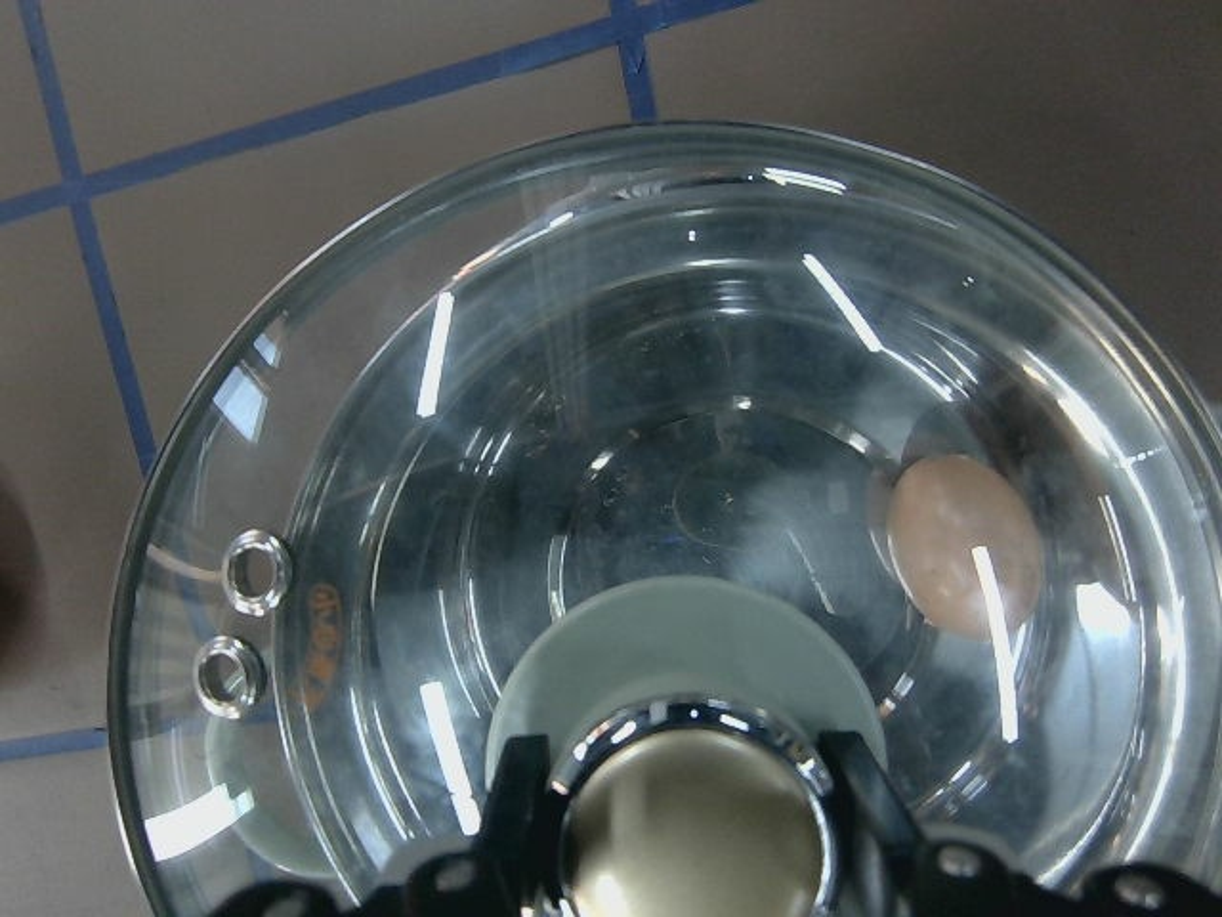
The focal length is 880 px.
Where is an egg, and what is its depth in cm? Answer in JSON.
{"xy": [965, 545], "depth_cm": 21.5}
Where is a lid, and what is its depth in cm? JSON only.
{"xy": [774, 362], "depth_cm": 22.2}
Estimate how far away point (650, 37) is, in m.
0.329
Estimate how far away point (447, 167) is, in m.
0.347
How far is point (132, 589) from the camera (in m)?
0.200
